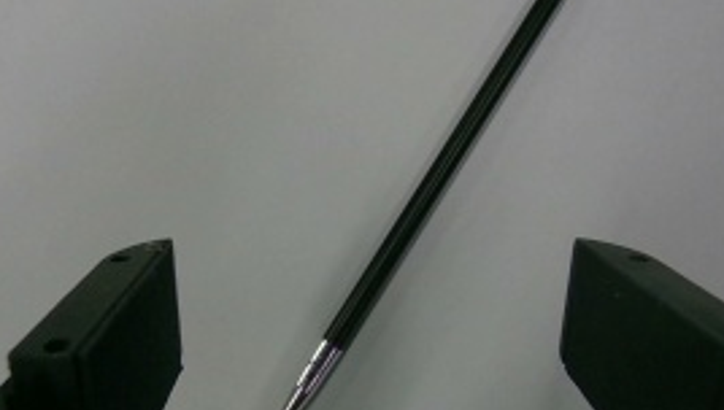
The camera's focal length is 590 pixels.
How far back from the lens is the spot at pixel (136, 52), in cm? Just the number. 17
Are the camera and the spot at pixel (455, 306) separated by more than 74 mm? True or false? True
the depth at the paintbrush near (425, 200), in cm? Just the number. 15
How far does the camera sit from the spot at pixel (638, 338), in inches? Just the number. 3
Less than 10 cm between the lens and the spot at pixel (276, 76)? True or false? False
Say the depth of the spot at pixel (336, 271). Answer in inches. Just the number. 6
